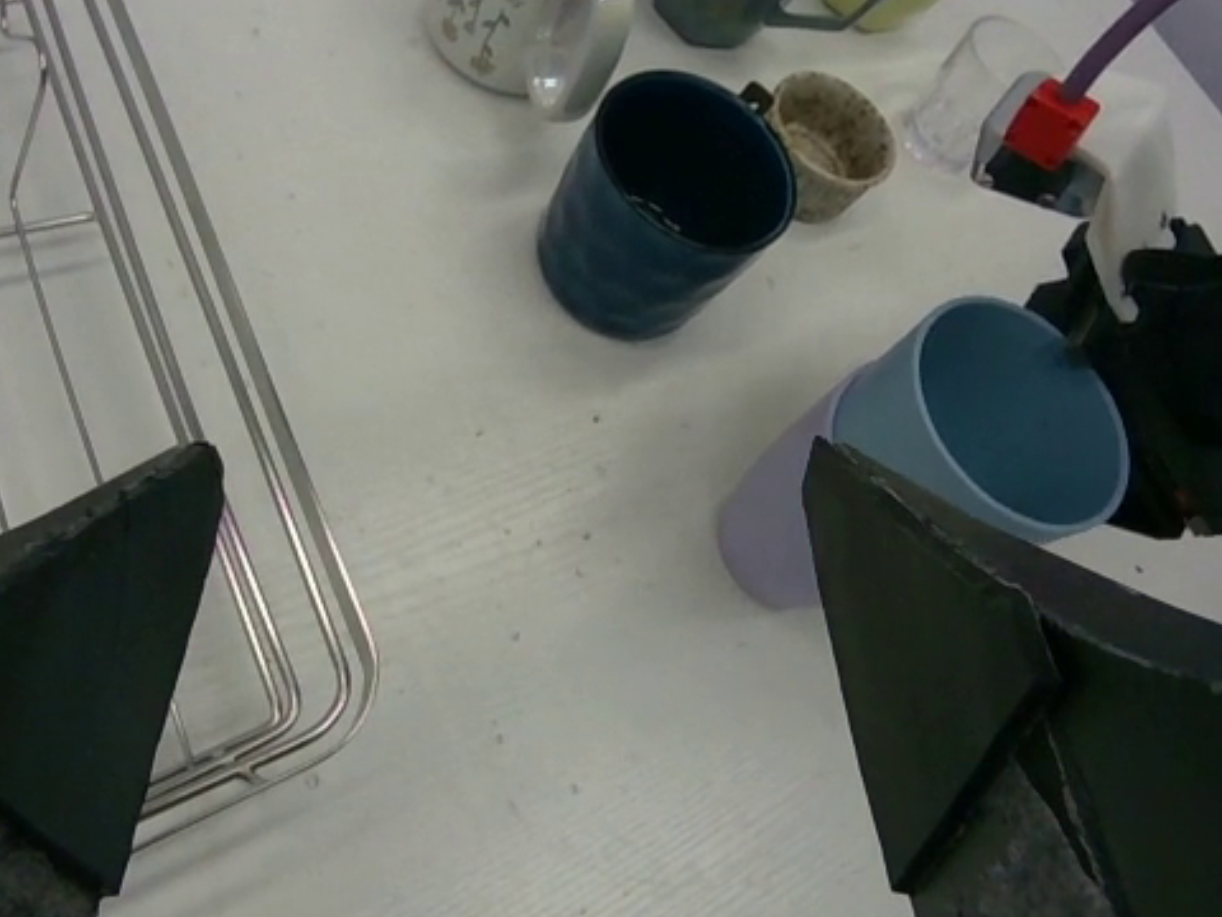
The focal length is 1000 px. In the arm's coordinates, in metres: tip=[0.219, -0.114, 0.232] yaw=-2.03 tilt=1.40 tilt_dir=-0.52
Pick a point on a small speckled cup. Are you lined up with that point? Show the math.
Small speckled cup: at (833, 131)
Spot straight below the gripper: (317, 741)
Gap right in the picture ≈ 0.235 m
Gap up in the picture ≈ 0.318 m
Picture right, in the arm's axes = (cos(yaw), sin(yaw)) = (cos(-2.03), sin(-2.03)) = (-0.443, -0.896)
Picture up, in the arm's axes = (-sin(yaw), cos(yaw)) = (0.896, -0.443)
Move = gap right × picture right + gap up × picture up = 0.235 × (-0.443, -0.896) + 0.318 × (0.896, -0.443) = (0.181, -0.351) m
Goal = tip + move = (0.219, -0.114) + (0.181, -0.351) = (0.400, -0.465) m
Distance to move = √(0.181² + (-0.351)²) = 0.395 m
Lined up (within 0.02 m)? 0.395 ≥ 0.02, so no
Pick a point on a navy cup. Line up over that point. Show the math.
Navy cup: at (675, 192)
Spot straight below the gripper: (317, 741)
Gap right in the picture ≈ 0.132 m
Gap up in the picture ≈ 0.243 m
Picture right, in the arm's axes = (cos(yaw), sin(yaw)) = (cos(-2.03), sin(-2.03)) = (-0.443, -0.896)
Picture up, in the arm's axes = (-sin(yaw), cos(yaw)) = (0.896, -0.443)
Move = gap right × picture right + gap up × picture up = 0.132 × (-0.443, -0.896) + 0.243 × (0.896, -0.443) = (0.159, -0.226) m
Goal = tip + move = (0.219, -0.114) + (0.159, -0.226) = (0.378, -0.340) m
Distance to move = √(0.159² + (-0.226)²) = 0.276 m
Lined up to begin with (within 0.02 m)? 0.276 ≥ 0.02, so no
